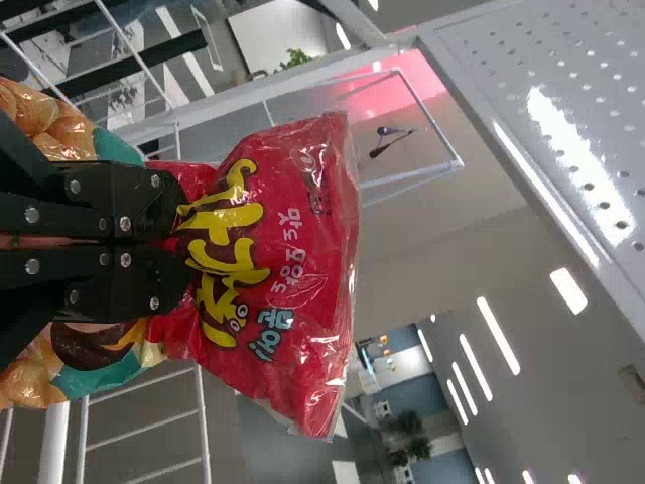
Say the depth of the spot at pixel x=442, y=49.
~35.5 cm
dist the spot at pixel x=438, y=111 to the spot at pixel x=270, y=88?
~146.6 cm
Need depth of the spot at pixel x=205, y=105 from the camera.
~38.1 cm
what is distance between the spot at pixel x=442, y=49 and the spot at pixel x=474, y=225
~110.8 cm
What's the camera's distance to the spot at pixel x=315, y=168?
~19.2 cm
Depth-wise, the spot at pixel x=474, y=225 or the spot at pixel x=270, y=88: which comes first?
The spot at pixel x=270, y=88
